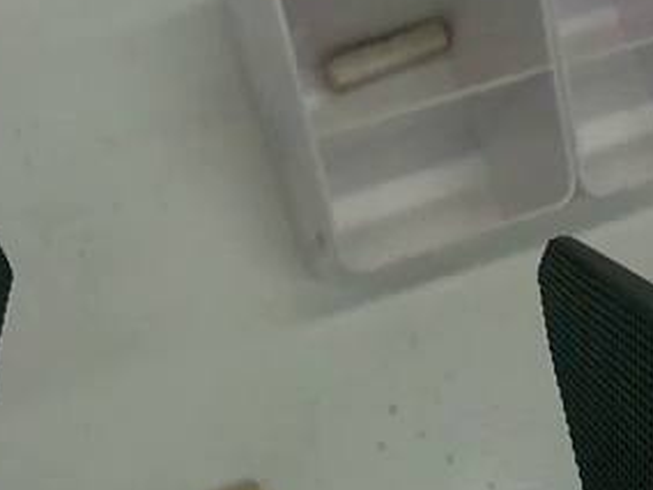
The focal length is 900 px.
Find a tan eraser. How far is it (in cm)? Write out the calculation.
Pixel: (389, 51)
Endpoints: (326, 77), (449, 32)
Span in pixels = √((449 − 326)² + (77 − 32)²) = 131 px
Real span ≈ 5.7 cm
Distance from the camera = focal length × real span / span in pixels = 900 × 5.7 / 131 = 39.2 cm
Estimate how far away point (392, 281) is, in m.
0.389
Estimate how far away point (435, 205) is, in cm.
39.6
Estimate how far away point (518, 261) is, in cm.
40.0
